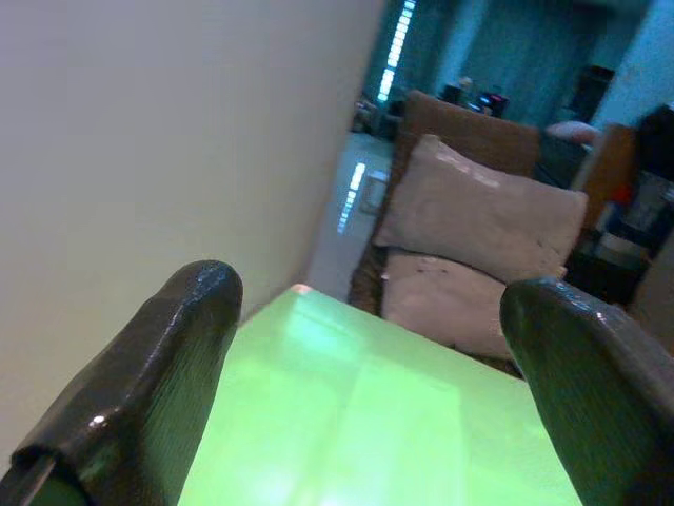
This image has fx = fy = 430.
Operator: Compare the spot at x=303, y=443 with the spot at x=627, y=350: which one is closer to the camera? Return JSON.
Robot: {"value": "spot at x=627, y=350"}
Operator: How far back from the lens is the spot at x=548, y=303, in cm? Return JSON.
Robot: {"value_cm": 8.7}
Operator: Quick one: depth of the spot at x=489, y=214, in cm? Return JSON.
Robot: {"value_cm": 88.6}
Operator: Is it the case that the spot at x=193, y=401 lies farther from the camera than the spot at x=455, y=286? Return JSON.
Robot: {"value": false}
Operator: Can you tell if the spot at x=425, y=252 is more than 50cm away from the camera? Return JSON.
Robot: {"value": true}
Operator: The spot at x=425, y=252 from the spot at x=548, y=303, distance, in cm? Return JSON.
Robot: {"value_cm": 83.2}
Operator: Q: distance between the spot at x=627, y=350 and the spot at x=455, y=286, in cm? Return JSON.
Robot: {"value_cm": 83.8}
